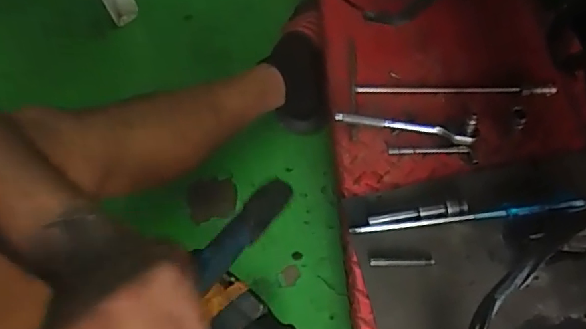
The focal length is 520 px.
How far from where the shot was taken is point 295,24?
964 millimetres

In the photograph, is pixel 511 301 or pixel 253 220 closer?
pixel 253 220

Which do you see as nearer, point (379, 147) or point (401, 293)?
point (401, 293)

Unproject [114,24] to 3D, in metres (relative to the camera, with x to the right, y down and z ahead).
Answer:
(-0.368, -0.290, 1.118)

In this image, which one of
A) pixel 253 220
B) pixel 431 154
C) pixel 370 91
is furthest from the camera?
pixel 370 91

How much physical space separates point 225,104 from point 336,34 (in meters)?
0.21

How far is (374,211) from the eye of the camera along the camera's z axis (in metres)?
0.64

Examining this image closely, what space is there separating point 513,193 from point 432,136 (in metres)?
0.13

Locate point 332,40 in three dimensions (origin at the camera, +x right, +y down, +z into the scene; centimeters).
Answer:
(6.4, -19.4, 81.8)

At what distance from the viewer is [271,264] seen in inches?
30.74

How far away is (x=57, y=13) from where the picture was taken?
1.12 metres

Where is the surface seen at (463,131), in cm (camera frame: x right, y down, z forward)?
(22.8, -4.4, 68.0)

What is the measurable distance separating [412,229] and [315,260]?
0.635ft

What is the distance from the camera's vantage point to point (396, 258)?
60.8 cm

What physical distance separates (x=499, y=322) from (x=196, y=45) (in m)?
0.82

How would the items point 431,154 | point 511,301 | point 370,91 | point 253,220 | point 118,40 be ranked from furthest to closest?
point 118,40
point 370,91
point 431,154
point 511,301
point 253,220

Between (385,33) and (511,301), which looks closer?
(511,301)

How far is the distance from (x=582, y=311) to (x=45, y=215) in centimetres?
54.6

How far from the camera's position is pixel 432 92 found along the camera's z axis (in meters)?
0.76

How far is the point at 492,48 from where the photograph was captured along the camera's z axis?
77.2cm

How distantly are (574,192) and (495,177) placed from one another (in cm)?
9.4

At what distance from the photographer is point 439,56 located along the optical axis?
2.630ft

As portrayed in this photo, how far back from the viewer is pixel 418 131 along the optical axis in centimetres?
70.4
